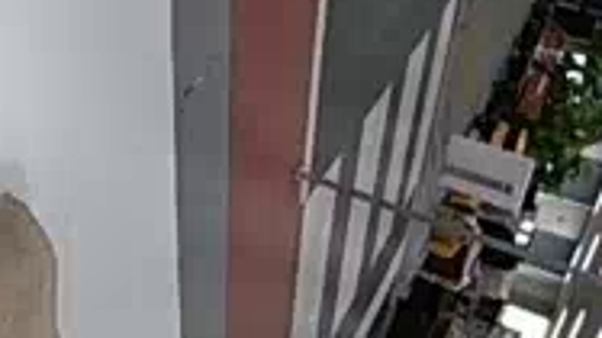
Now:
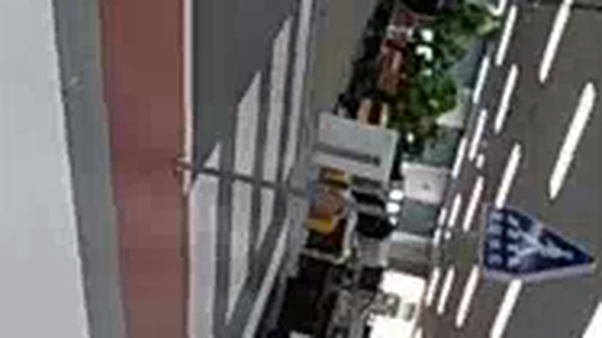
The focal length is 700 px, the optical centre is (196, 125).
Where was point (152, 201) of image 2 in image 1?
[265, 208]
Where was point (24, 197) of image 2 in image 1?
[125, 222]
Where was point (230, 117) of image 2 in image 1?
[354, 131]
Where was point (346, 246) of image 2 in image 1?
[465, 273]
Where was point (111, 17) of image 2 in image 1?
[242, 21]
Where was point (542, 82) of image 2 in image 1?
out of view
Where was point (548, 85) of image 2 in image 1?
out of view
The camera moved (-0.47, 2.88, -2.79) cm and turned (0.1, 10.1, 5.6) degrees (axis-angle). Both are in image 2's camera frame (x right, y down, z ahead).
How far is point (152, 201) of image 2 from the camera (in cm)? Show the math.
Match in image 1: (265, 208)
Lens distortion: small
With the camera's turn undone = (265, 208) rotated by (-0.1, -10.1, -5.6) degrees = (149, 208)
Disparity in y = 208 − 201 = 7 px, too small to triangulate
Depth ≈ 346.8 cm
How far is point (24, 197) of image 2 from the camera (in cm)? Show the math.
Match in image 1: (125, 222)
Lens distortion: small
With the camera's turn undone = (125, 222) rotated by (-0.1, -10.1, -5.6) degrees = (7, 239)
Disparity in y = 239 − 197 = 42 px
Pixels from centre = 239 − 125 = 114 px
Depth = (focal length × move down − pixels from centre × move ahead) / disparity = (700 × 2.88 − 114 × (-2.79)) / 42 = (2016 − (-318.06)) / 42 = 2334.06 / 42 = 55.6 cm
